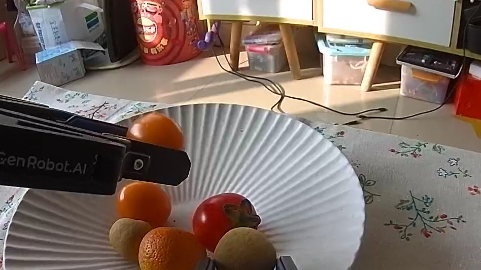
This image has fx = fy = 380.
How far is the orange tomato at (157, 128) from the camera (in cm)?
19.7
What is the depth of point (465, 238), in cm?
21.0
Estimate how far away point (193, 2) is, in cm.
125.2
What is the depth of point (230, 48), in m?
1.182
